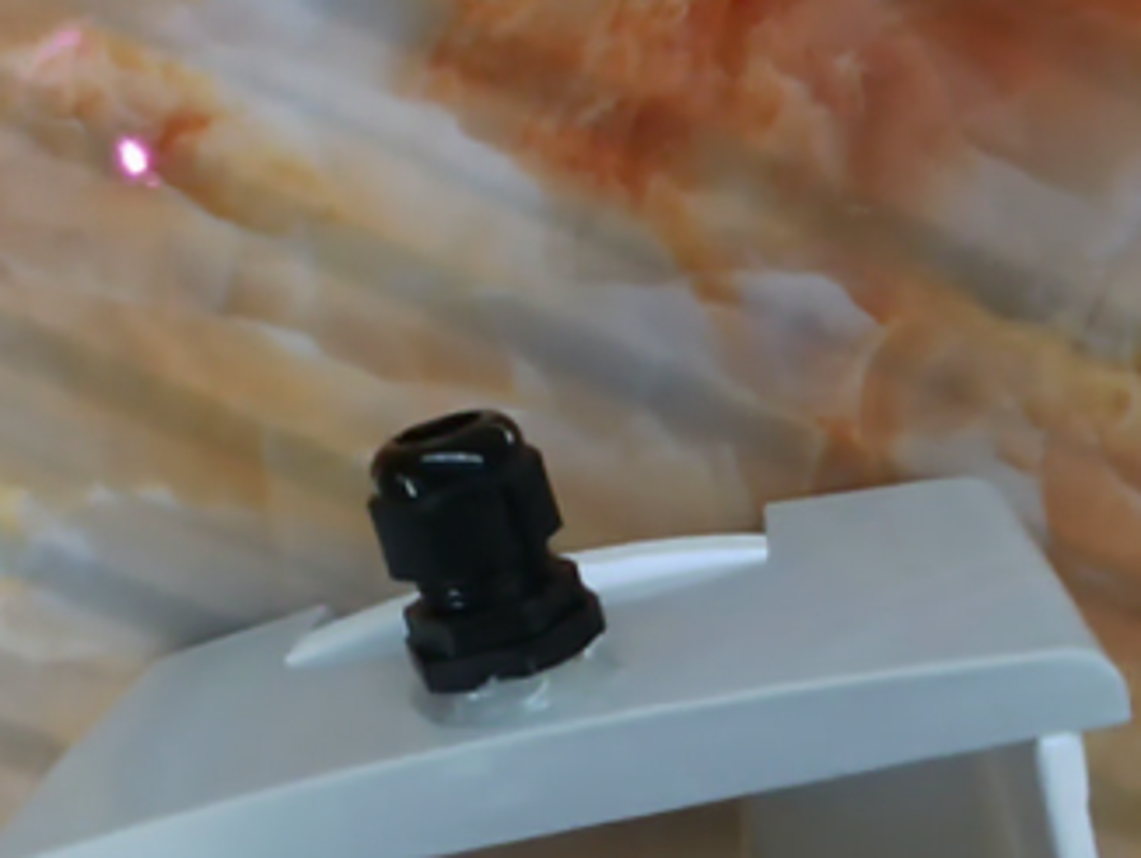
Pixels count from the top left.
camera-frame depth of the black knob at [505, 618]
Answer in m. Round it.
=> 0.22
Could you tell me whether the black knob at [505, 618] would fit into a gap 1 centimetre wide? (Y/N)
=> N.
